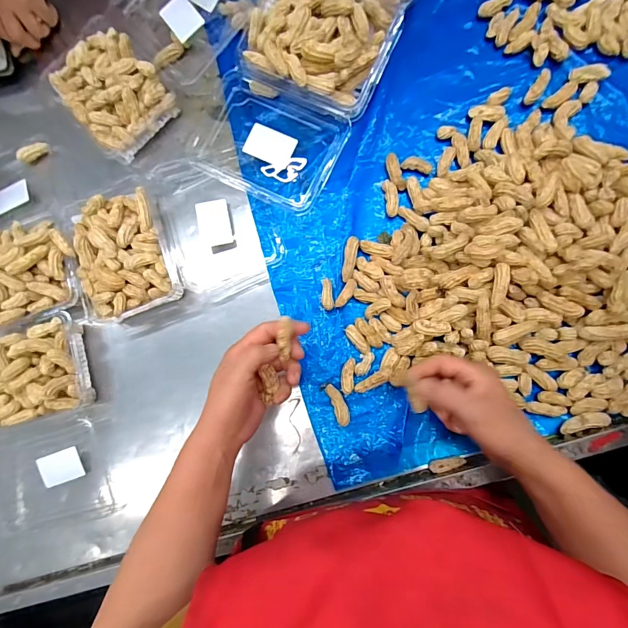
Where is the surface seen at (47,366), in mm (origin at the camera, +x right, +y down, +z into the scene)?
(-322, 64, 432)

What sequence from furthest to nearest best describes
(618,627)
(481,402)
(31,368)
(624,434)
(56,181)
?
(56,181), (31,368), (624,434), (481,402), (618,627)

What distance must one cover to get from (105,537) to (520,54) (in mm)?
774

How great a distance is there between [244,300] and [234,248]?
2.84 inches

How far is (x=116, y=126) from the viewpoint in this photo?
478mm

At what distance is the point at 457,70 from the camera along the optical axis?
0.494m

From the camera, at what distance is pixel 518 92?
48.2 centimetres

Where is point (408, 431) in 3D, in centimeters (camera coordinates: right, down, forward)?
(10.7, 13.6, 42.5)

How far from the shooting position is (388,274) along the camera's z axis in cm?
45.4

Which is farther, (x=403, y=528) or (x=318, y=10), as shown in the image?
(x=318, y=10)

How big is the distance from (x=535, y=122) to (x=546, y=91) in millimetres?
43

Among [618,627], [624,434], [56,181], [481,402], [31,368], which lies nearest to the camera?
[618,627]

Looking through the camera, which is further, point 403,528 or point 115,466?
point 115,466

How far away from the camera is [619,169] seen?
0.433 meters

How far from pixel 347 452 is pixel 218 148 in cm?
41.2

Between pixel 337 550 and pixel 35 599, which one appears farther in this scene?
pixel 35 599

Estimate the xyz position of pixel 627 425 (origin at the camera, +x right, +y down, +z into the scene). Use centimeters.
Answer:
(31.8, 11.5, 39.2)

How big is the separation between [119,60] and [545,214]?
0.541 metres

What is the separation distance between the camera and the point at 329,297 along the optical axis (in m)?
0.445

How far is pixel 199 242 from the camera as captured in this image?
48.6 centimetres

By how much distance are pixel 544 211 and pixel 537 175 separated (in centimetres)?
4.7

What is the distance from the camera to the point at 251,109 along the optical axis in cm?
49.4

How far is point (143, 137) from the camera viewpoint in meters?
0.496
